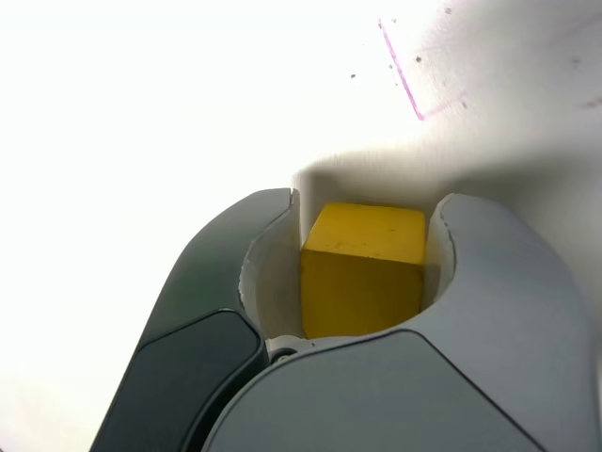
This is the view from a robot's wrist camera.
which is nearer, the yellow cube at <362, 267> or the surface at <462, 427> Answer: the surface at <462, 427>
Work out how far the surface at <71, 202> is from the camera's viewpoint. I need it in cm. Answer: 20.7 centimeters
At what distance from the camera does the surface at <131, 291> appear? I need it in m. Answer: 0.228 meters
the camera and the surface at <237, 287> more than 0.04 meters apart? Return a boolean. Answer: true
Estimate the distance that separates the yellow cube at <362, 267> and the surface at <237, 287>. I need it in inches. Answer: 2.0 inches
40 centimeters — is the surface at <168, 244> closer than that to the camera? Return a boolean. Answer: true
